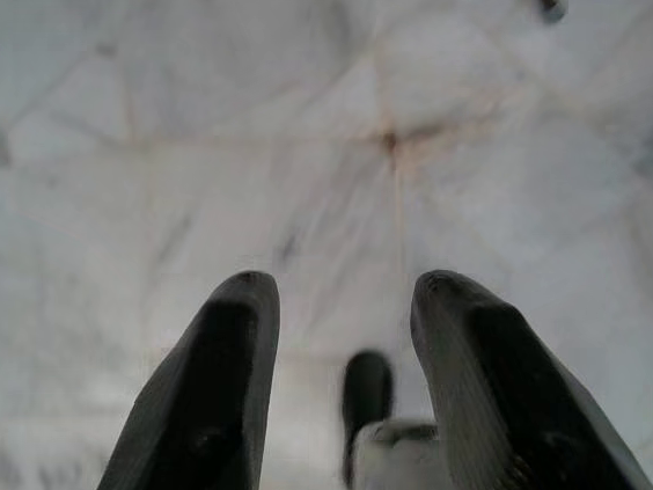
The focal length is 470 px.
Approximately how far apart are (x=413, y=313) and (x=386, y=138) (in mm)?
638

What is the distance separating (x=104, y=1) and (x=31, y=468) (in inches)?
30.94

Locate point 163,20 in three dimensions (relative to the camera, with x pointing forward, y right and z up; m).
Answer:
(0.819, -0.287, 0.395)

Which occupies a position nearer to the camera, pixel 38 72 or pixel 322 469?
pixel 322 469

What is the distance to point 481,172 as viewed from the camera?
70.4 cm

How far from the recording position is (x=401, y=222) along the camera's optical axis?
692mm

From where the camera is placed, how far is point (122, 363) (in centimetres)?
68.5

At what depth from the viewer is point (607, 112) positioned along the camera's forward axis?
2.563ft

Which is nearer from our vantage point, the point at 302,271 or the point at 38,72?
the point at 302,271

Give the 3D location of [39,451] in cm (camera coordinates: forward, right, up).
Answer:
(67.8, -43.0, -30.9)

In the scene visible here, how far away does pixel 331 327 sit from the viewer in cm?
67.6

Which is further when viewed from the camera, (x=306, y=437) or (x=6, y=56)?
(x=6, y=56)

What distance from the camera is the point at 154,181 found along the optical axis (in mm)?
743

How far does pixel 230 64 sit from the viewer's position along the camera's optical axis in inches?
31.11

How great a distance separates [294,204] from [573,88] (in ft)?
1.625

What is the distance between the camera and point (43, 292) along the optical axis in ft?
2.391

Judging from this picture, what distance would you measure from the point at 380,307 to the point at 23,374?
21.89 inches

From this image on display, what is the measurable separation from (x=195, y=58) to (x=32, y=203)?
0.370 meters

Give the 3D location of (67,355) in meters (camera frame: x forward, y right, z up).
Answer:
(0.697, -0.396, -0.168)

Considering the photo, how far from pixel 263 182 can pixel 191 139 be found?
0.150 metres

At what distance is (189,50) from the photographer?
31.71 inches
